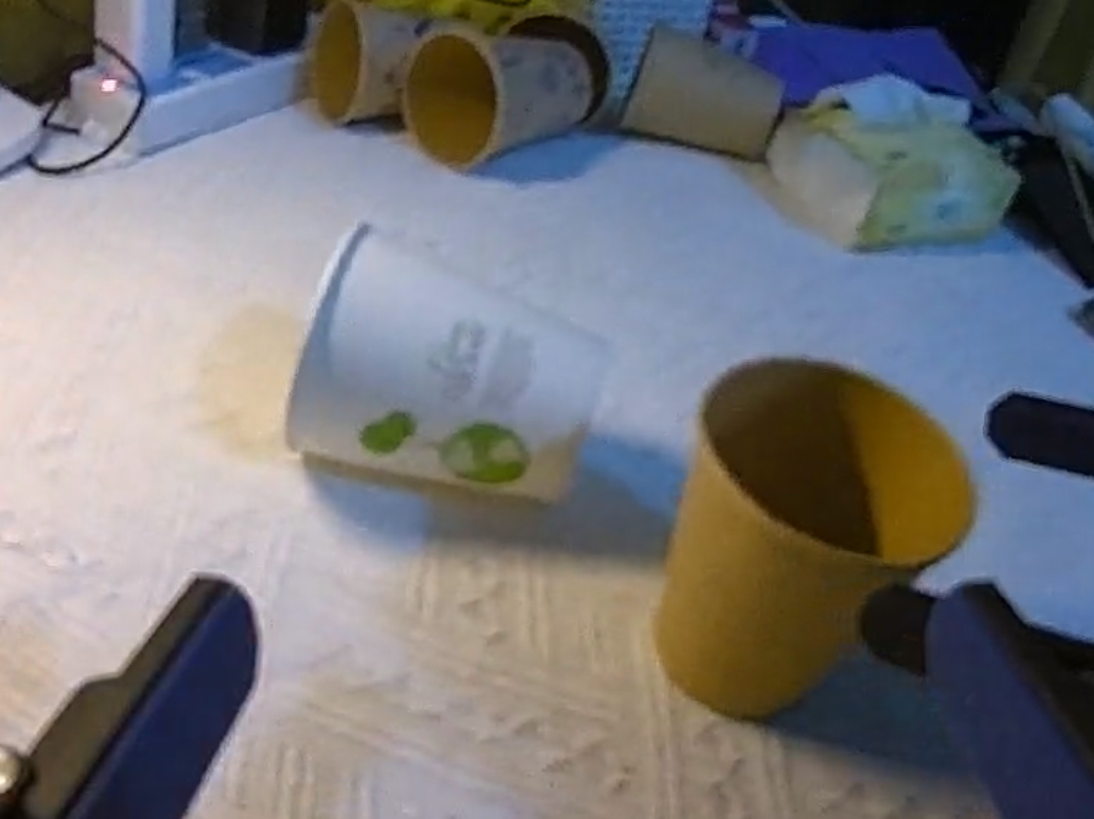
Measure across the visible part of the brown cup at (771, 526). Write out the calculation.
Physical size ≈ 9.1 cm
Opposite edges: (655, 641), (904, 397)
Size in pixels = √((904 − 655)² + (641 − 397)²) = 349 px
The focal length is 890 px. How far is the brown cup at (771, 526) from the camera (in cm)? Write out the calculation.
Distance from the camera = focal length × physical size / size in pixels = 890 × 9.1 / 349 = 23.2 cm
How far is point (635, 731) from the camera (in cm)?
21.2
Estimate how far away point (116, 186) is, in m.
0.365
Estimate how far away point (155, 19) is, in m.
0.386
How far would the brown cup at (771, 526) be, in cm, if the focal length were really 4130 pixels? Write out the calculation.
Distance from the camera = focal length × physical size / size in pixels = 4130 × 9.1 / 349 = 107.7 cm
